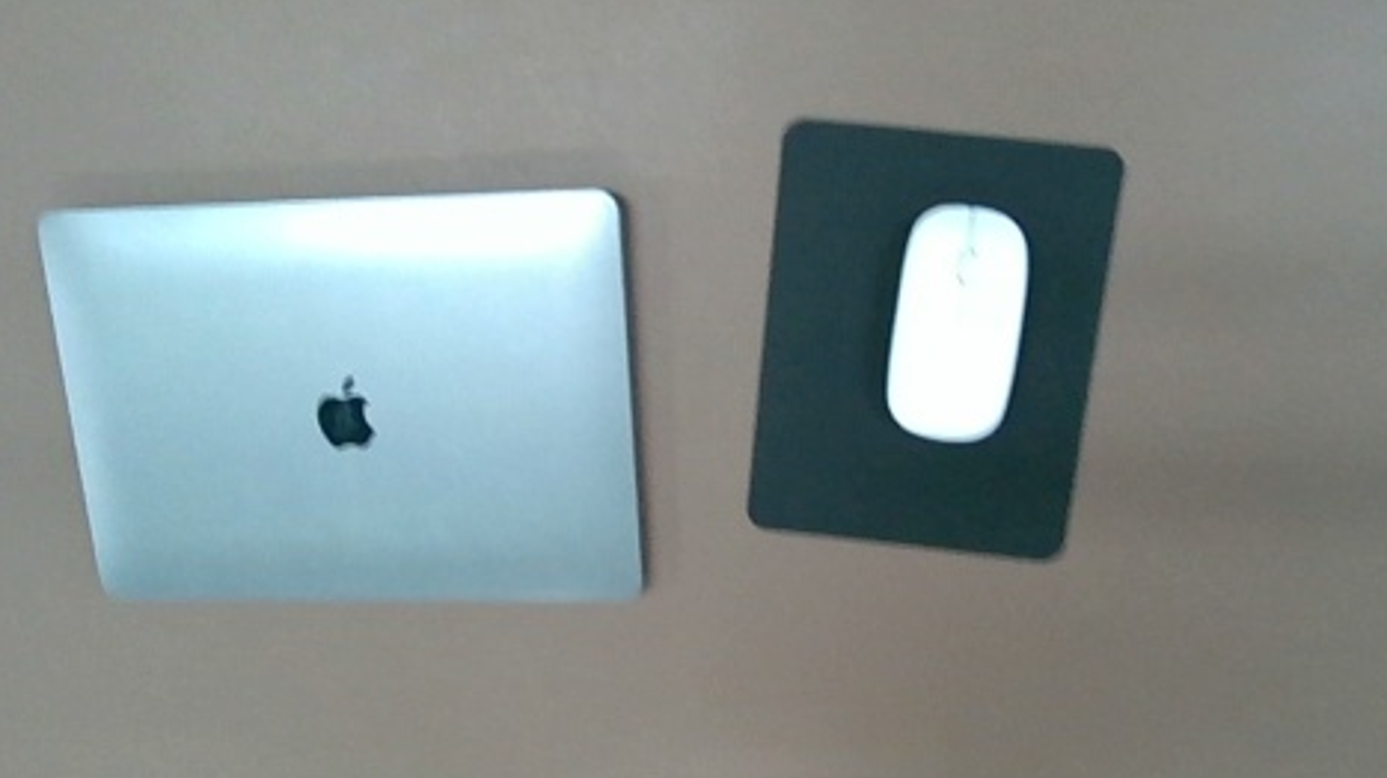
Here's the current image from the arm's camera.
**With left and right reversed by mistake, which of the white mouse at <966, 259> or the silver laptop at <357, 396> would be picked as 'the one on the left'?
1. the silver laptop 2. the white mouse**
2

**If the picture were mirrored top-to-bottom, would the silver laptop at <357, 396> then sit nearer the bottom edge than the white mouse at <966, 259>?
1. no 2. yes**
1

**If one person said the white mouse at <966, 259> is left of the silver laptop at <357, 396> and another said the silver laptop at <357, 396> is left of the white mouse at <966, 259>, which claim would be wrong, the first claim or the second claim?
1. the second claim 2. the first claim**
2

**If claim one is that the white mouse at <966, 259> is narrower than the silver laptop at <357, 396> and claim two is that the white mouse at <966, 259> is wider than the silver laptop at <357, 396>, which is mistaken, claim two or claim one?
1. claim one 2. claim two**
2

